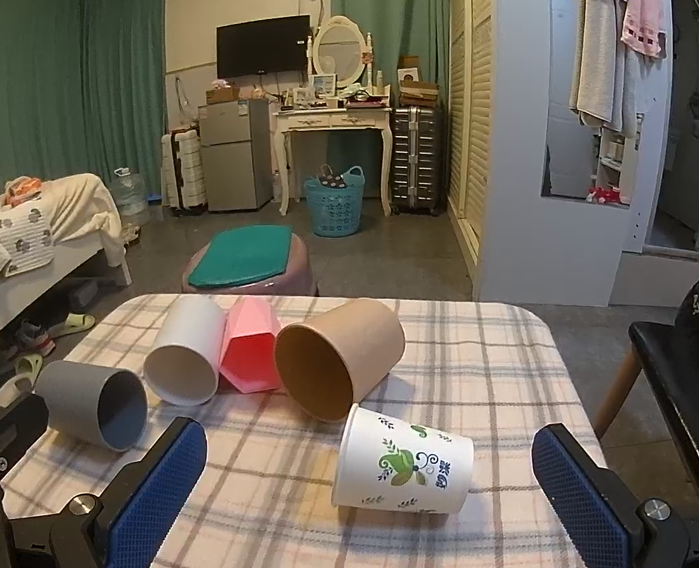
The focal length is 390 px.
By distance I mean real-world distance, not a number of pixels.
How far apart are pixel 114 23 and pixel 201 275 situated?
359.9cm

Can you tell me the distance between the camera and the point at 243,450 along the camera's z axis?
0.953 ft

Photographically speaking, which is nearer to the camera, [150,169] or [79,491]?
[79,491]

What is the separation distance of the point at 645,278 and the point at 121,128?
405.8cm

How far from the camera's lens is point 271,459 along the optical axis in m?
0.28

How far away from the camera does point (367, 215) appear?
258.4 centimetres

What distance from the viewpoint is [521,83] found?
111.7 cm

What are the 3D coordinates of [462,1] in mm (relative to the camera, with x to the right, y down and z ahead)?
(609, -1625, 1741)

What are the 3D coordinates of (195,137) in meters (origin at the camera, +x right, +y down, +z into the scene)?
(-1.133, -1.081, 2.586)

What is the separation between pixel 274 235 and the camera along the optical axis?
87.8 centimetres

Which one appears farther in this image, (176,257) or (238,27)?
(238,27)

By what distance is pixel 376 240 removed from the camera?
2.16 m

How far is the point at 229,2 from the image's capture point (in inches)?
94.39

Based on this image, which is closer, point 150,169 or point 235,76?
point 235,76

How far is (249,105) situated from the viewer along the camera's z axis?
8.090 ft

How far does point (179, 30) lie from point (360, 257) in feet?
8.42

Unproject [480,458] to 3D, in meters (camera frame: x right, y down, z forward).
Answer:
(0.101, 0.134, 0.270)

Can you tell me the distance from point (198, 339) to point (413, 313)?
0.831 ft

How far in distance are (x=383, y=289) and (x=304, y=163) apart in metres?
1.50

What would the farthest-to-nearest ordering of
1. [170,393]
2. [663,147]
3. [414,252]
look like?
[414,252] > [663,147] > [170,393]

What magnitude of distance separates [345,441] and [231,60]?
310.9cm

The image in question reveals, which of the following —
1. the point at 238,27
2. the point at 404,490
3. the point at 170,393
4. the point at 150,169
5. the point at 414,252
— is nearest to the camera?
the point at 404,490

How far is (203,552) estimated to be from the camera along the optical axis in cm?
20.4
